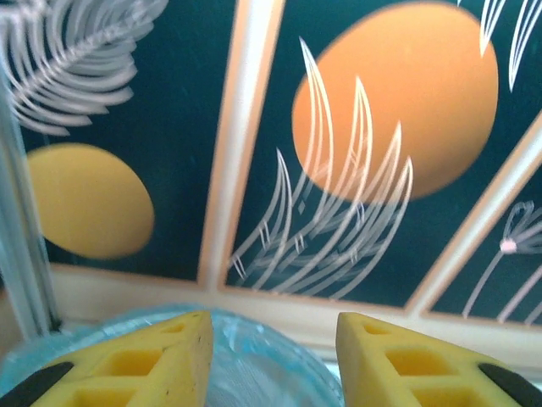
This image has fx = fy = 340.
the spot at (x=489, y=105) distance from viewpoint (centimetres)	37
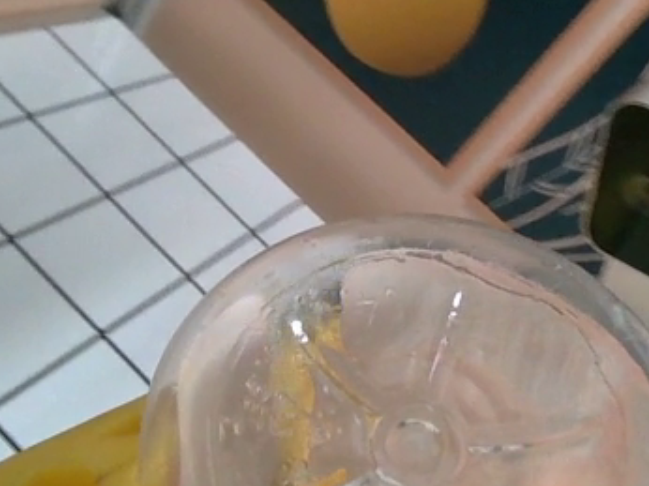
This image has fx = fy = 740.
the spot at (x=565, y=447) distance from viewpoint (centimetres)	7
